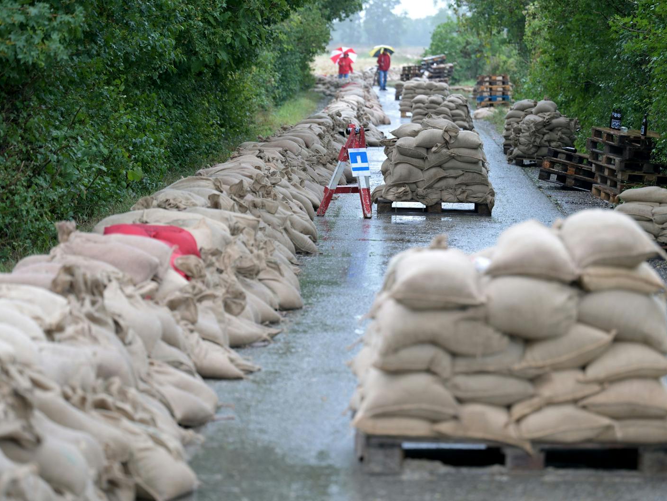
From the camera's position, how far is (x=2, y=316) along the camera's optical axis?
8228mm

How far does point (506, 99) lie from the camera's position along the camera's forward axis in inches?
2684

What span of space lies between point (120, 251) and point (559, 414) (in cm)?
361

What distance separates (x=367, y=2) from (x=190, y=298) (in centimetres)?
5635

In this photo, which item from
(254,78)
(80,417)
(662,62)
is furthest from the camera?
(254,78)

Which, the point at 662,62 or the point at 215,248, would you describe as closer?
the point at 215,248

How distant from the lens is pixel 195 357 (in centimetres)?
1140

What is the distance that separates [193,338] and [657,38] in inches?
560

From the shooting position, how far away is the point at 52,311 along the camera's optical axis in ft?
29.2

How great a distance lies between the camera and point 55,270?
1008cm

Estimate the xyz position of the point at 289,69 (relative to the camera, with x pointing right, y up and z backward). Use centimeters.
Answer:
(-155, 642, -6315)

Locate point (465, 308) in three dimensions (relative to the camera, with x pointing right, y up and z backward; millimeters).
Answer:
(643, -283, -8681)

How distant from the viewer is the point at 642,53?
3063 centimetres

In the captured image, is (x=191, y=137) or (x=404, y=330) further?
(x=191, y=137)

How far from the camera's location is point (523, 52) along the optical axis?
221ft

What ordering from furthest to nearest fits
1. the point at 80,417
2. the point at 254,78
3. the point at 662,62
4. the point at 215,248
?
the point at 254,78, the point at 662,62, the point at 215,248, the point at 80,417

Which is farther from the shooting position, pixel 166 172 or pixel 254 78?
pixel 254 78

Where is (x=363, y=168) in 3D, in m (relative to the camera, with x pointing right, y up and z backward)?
(0.41, 1.10, -24.03)

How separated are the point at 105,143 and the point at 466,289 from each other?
442 inches

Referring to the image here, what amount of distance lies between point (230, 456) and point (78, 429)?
75.2 inches

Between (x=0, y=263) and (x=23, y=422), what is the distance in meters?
7.42

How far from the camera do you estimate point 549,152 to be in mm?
32022

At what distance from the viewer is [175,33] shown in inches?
958
